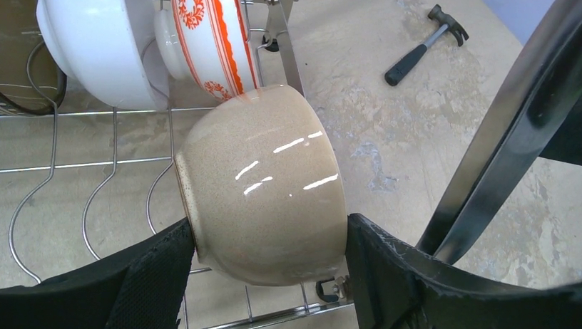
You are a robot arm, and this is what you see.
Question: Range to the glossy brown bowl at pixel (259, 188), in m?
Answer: 0.124 m

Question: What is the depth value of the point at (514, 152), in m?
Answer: 0.088 m

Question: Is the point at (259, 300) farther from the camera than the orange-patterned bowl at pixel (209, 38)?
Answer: yes

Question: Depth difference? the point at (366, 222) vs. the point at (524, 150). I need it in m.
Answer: 0.040 m

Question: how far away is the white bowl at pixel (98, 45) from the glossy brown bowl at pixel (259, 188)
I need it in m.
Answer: 0.124 m

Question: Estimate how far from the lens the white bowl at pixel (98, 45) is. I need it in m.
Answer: 0.164 m

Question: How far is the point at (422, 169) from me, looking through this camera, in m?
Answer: 0.326 m

